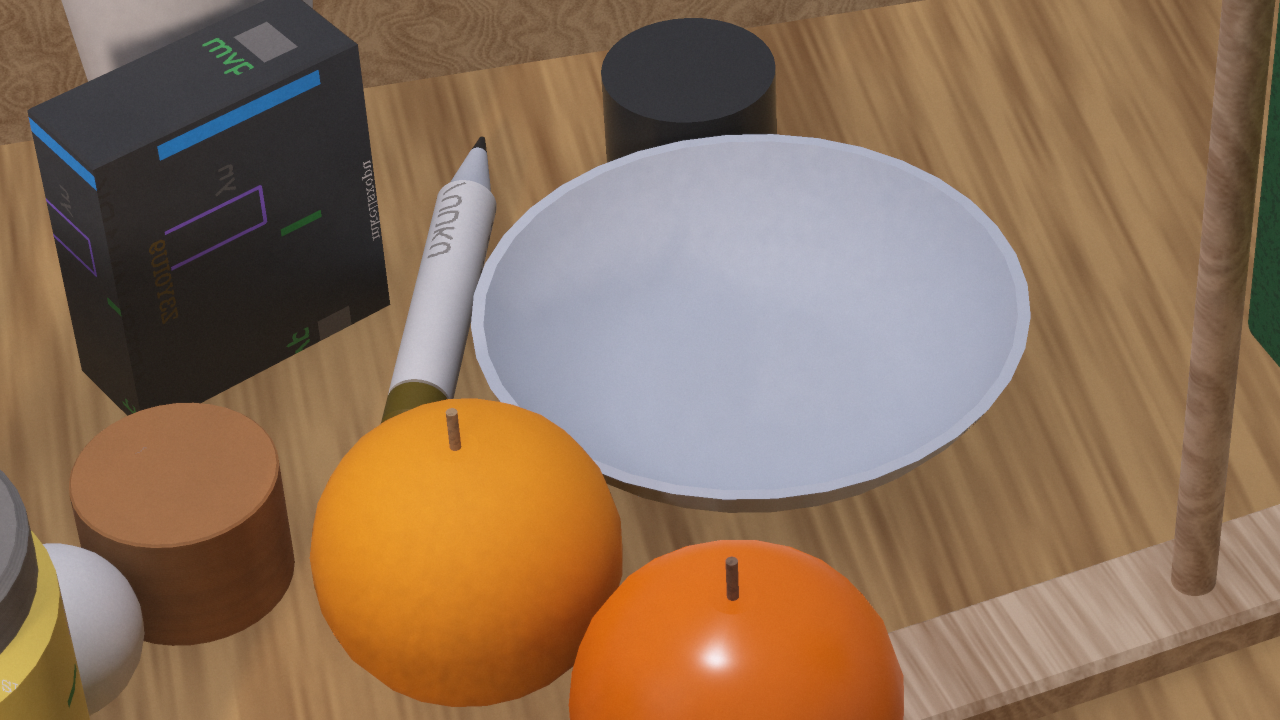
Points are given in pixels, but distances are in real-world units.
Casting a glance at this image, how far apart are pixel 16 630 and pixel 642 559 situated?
0.186 meters

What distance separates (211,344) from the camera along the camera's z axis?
807 millimetres

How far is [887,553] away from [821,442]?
3.7 centimetres

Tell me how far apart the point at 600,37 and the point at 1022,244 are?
44.6cm

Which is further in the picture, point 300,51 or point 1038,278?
point 1038,278

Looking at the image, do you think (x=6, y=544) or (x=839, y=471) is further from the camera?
(x=839, y=471)

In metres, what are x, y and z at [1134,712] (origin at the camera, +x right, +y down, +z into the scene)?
(0.109, 0.078, 0.726)

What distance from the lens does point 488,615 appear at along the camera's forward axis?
69.6 centimetres

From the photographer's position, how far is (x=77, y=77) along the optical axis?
1.232 metres

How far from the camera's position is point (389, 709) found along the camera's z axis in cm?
73.7

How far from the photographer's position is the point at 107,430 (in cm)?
76.2

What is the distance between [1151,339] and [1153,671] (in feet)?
0.383

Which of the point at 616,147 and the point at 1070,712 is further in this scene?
the point at 616,147

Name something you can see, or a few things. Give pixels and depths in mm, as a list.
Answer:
- box (214, 205): 783 mm
- cylinder (187, 518): 739 mm

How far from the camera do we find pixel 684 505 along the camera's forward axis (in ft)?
2.464

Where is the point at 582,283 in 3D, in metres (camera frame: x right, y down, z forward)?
(-0.014, -0.019, 0.824)

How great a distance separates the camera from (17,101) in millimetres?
1234

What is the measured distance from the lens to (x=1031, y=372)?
0.811 metres
